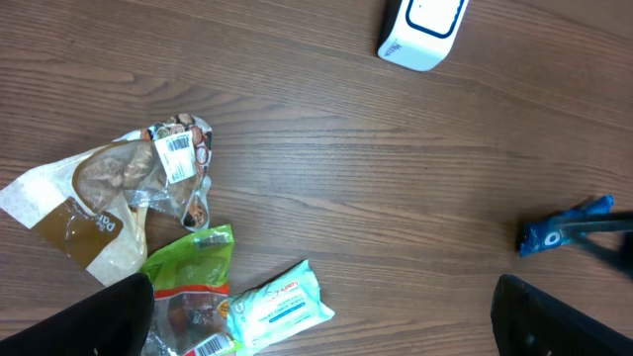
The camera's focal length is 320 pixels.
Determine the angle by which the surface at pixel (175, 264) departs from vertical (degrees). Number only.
54

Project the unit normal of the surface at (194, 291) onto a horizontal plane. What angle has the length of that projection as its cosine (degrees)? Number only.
60

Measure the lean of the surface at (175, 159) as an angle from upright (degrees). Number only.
73

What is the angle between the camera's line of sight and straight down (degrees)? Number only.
15

